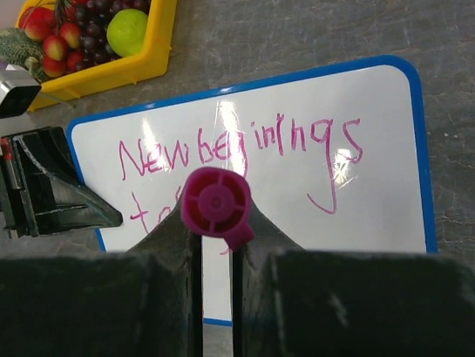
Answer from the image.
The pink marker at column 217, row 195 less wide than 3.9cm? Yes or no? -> yes
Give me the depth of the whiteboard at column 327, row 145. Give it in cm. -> 23.1cm
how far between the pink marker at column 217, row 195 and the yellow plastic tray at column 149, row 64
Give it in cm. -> 42.9cm
